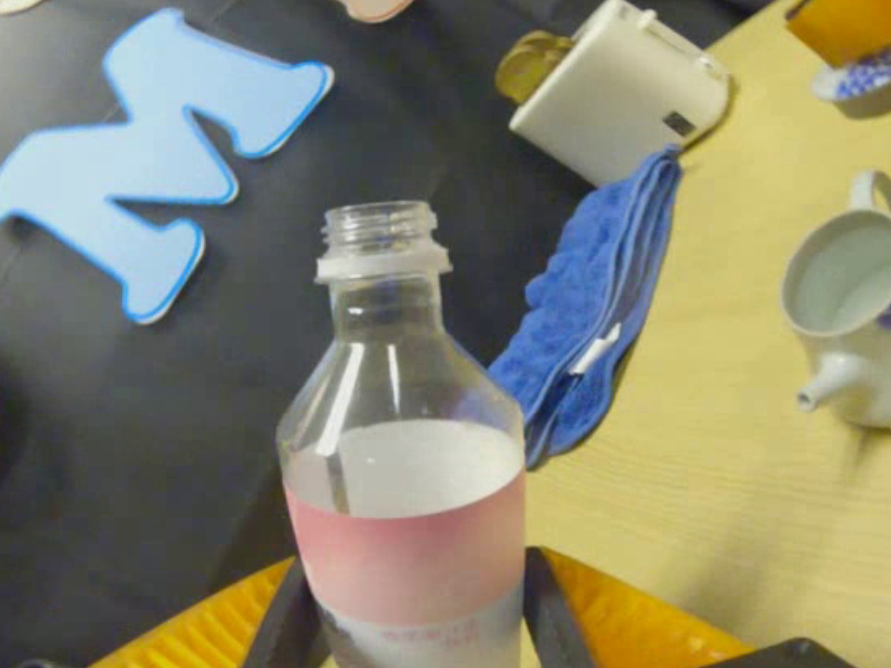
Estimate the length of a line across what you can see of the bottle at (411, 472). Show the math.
True span ≈ 5.2 cm
Endpoints: (283, 475), (523, 471)
Span in pixels = √((523 − 283)² + (475 − 471)²) = 240 px
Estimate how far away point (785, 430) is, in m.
0.202
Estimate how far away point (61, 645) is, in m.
0.411
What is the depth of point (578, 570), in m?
0.119
